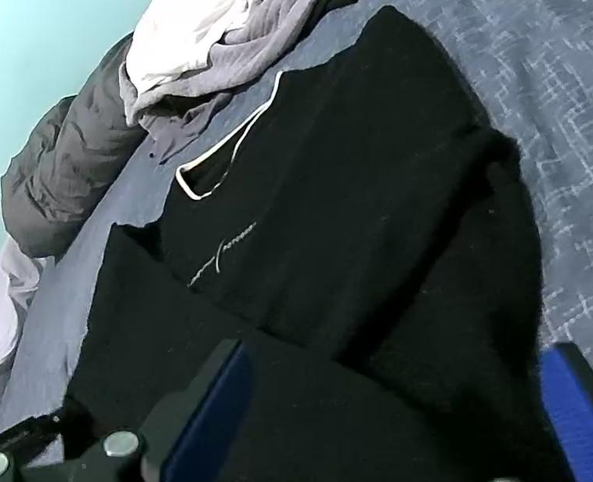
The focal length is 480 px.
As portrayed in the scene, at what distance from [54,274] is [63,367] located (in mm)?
557

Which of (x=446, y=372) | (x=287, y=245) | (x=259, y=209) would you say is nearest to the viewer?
(x=446, y=372)

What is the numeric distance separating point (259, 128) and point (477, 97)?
0.22 m

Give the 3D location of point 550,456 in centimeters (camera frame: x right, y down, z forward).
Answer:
(7.2, 6.5, 11.8)

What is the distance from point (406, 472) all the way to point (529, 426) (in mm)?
44

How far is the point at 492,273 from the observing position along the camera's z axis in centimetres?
17.1

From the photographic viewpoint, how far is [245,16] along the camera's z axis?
59.8cm

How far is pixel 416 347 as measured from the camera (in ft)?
0.60

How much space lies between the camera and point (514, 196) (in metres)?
0.18

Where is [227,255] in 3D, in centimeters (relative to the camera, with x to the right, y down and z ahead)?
(-5.0, 1.0, 34.9)

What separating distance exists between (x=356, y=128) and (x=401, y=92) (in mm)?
34

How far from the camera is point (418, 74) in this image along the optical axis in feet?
0.85

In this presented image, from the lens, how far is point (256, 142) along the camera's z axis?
41.1 centimetres

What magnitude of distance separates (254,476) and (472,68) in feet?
0.78

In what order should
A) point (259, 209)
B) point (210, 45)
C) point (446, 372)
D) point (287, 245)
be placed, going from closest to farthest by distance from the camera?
point (446, 372), point (287, 245), point (259, 209), point (210, 45)

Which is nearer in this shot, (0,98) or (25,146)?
(25,146)

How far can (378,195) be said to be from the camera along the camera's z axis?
0.23m

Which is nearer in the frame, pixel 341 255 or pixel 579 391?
pixel 579 391

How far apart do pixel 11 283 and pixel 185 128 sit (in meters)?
1.00

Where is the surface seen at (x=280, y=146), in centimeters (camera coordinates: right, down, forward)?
(-1.3, -7.3, 36.9)

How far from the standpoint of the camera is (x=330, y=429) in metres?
0.18

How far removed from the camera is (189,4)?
67.9cm

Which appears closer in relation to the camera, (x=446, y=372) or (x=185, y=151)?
(x=446, y=372)
